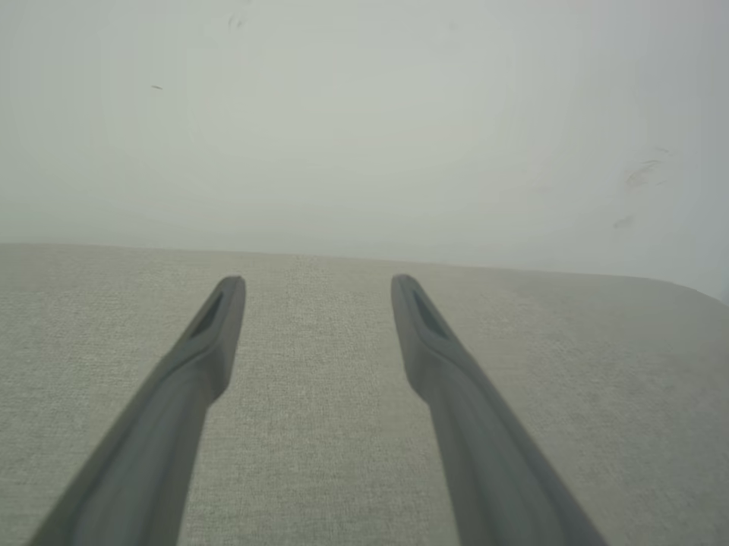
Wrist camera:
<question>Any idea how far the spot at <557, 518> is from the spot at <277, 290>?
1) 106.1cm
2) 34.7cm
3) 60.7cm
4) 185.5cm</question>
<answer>2</answer>
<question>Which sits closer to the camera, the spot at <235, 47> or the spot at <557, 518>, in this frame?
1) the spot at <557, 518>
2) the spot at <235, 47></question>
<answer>1</answer>
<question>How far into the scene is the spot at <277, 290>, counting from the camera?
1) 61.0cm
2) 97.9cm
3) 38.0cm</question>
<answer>3</answer>
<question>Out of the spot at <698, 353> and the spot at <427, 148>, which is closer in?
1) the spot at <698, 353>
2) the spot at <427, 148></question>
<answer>1</answer>
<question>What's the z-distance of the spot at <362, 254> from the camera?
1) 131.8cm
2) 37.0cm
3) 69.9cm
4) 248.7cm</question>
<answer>3</answer>
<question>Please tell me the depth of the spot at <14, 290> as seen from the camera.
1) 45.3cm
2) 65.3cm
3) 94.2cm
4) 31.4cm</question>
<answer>4</answer>
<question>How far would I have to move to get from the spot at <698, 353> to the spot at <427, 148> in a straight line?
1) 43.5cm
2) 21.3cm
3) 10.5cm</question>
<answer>1</answer>
